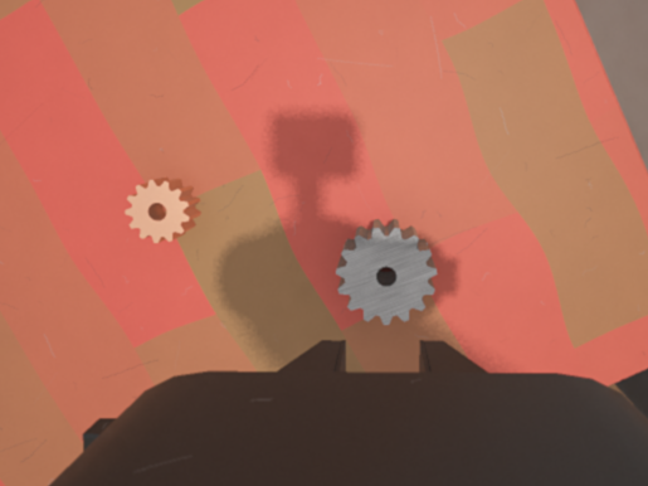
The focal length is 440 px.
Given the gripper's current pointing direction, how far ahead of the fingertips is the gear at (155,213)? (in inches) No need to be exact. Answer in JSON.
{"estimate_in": 4}
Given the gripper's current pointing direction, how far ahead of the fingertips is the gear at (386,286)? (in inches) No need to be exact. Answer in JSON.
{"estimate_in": 4}
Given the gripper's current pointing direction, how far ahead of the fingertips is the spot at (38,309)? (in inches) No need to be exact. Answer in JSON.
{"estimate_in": 4}
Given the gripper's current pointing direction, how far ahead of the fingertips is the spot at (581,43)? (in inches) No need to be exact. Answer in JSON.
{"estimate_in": 4}
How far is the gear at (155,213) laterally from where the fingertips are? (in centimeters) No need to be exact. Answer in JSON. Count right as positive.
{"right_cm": -12}
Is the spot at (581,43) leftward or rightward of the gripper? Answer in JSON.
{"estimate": "right"}
